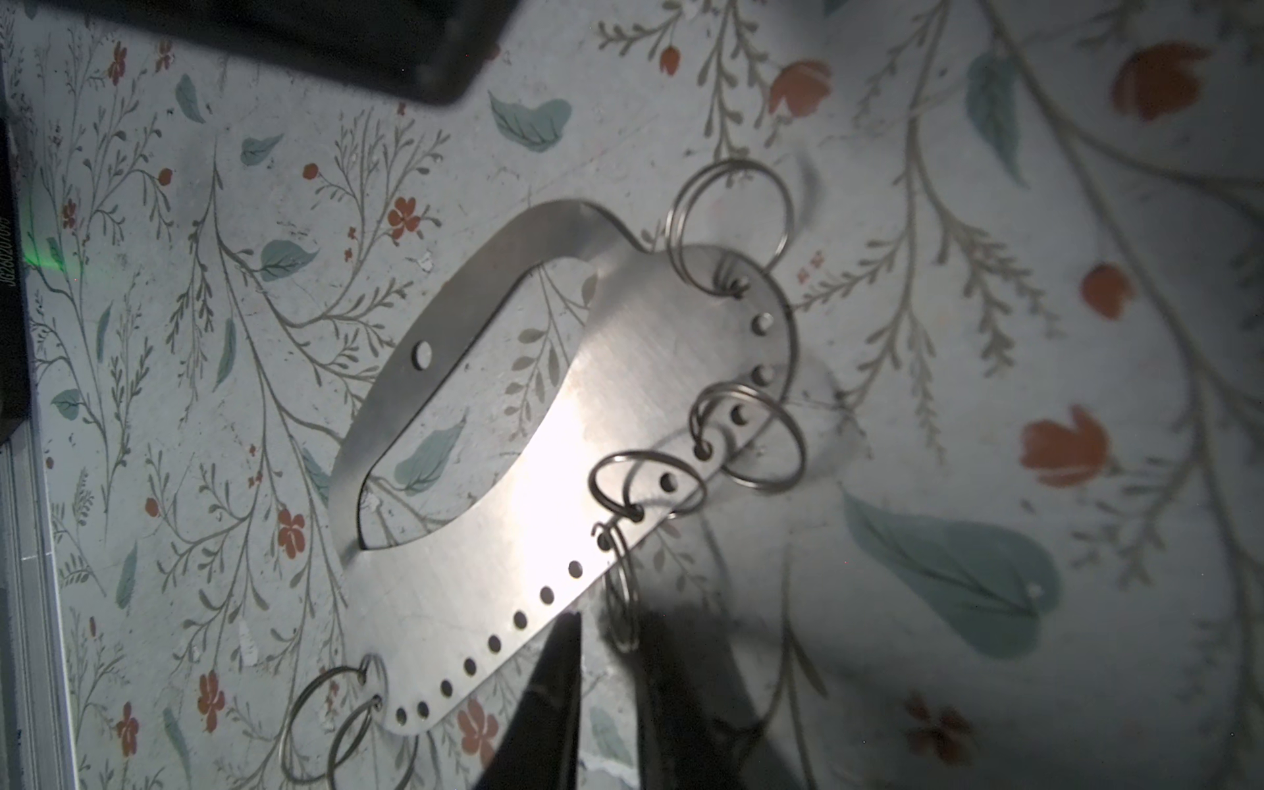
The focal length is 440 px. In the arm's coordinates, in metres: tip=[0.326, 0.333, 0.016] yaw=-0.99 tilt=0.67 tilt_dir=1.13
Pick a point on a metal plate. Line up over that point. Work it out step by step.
Metal plate: pixel (479, 547)
Spot straight below the gripper: (616, 622)
Offset right in the image ~ -0.038 m
Offset up in the image ~ 0.013 m
Image right, in the arm's axes = (cos(yaw), sin(yaw)) = (cos(-0.99), sin(-0.99)) = (0.549, -0.836)
Image up, in the arm's axes = (-sin(yaw), cos(yaw)) = (0.836, 0.549)
Move = offset right * image right + offset up * image up = -0.038 * (0.549, -0.836) + 0.013 * (0.836, 0.549) = (-0.010, 0.039) m
Target = tip + move = (0.326, 0.333) + (-0.010, 0.039) = (0.316, 0.372) m
Length of the move = sqrt((-0.010)**2 + 0.039**2) = 0.040 m
Lined up to begin with (within 0.02 m)? 0.040 >= 0.02, so no
